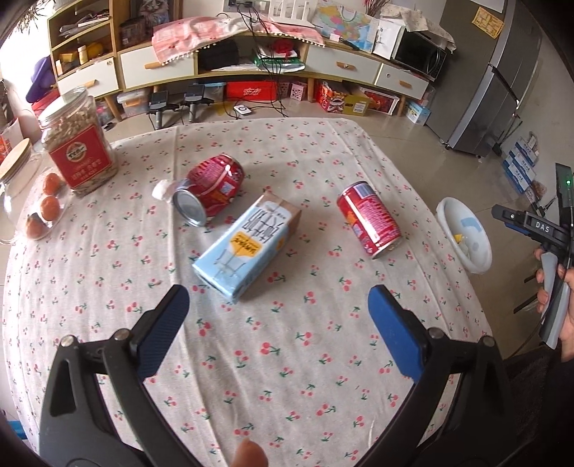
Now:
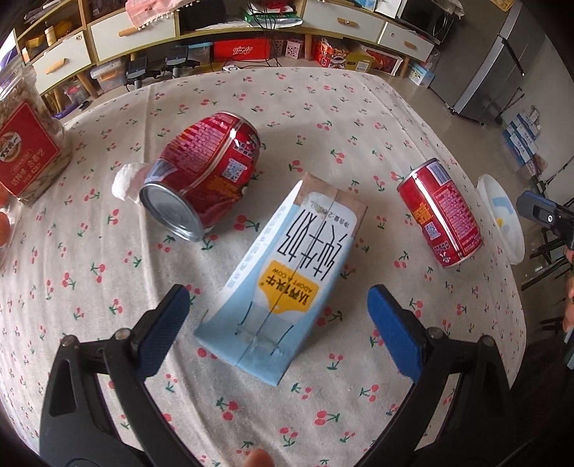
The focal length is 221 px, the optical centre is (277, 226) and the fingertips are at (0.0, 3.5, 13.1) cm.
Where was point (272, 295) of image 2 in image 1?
[236, 247]
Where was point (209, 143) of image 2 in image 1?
[214, 172]
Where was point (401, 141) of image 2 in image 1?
[354, 172]
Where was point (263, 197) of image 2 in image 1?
[243, 206]
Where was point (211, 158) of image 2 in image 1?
[215, 181]
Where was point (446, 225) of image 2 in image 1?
[366, 225]
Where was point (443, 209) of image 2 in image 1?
[363, 214]
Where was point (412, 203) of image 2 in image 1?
[345, 213]
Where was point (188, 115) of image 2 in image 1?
[202, 153]
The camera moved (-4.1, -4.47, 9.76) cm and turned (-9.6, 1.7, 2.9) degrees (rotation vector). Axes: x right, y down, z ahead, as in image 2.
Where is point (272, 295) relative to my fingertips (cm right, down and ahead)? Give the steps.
In image 1: (236, 247)
Lens distortion: small
Corrected for the turn = (236, 247) rotated by (9.6, -1.7, -2.9) degrees = (229, 212)
Parallax in y = 212 − 295 = -83 px
Pixels from centre = 212 − 226 = -14 px
Depth = (focal length × move down − pixels from centre × move ahead) / parallax = (221 × (-4.47) − (-14) × 9.76) / (-83) = (-987.87 − (-136.64)) / (-83) = -851.23 / (-83) = 10.3 cm
Right of the camera = (x − centre x) × depth / focal length = (272 − 277) × 10.3 / 221 = -0.2 cm
Down from the camera = (y − centre y) × depth / focal length = (295 − 226) × 10.3 / 221 = 3.2 cm
From the fingertips = (right, down, depth) − fingertips = (-0.2, 3.2, 10.3) − (0.0, 3.5, 13.1) = (-0.2, -0.3, -2.8) cm
Would closing now pinch that exact spot? maybe
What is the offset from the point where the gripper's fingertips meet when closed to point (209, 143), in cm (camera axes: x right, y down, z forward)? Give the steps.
In image 1: (214, 172)
Lens distortion: small
Corrected for the turn = (214, 172) rotated by (9.6, -1.7, -2.9) degrees = (199, 134)
Parallax in x = 199 − 209 = -10 px
Pixels from centre = 199 − 277 = -78 px
Depth = (focal length × move right − pixels from centre × move ahead) / parallax = (221 × (-4.1) − (-78) × 9.76) / (-10) = (-906.1 − (-761.28)) / (-10) = -144.82 / (-10) = 14.5 cm
Right of the camera ≈ -4.9 cm
Down from the camera ≈ -5.9 cm
From the fingertips = (right, down, depth) − fingertips = (-4.9, -5.9, 14.5) − (0.0, 3.5, 13.1) = (-4.9, -9.4, 1.4) cm
Would closing now pinch that exact spot? no
